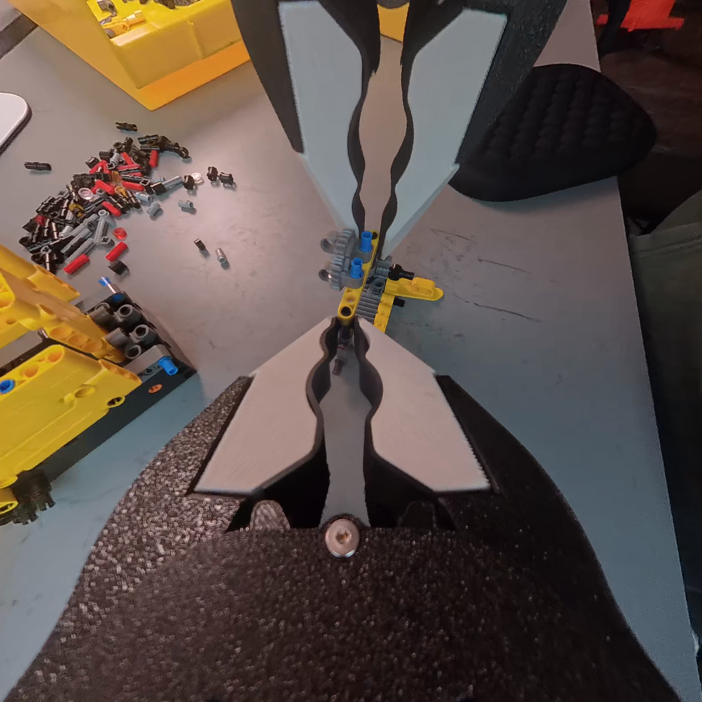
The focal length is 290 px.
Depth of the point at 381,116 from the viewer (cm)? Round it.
About 27 cm
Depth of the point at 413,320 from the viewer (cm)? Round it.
About 19 cm
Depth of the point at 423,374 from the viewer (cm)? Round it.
About 10 cm
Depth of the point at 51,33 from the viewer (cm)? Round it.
About 30 cm
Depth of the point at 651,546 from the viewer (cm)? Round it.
About 15 cm
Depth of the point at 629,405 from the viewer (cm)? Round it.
About 17 cm
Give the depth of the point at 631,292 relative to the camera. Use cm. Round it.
About 20 cm
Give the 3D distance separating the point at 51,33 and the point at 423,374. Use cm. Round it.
About 51 cm
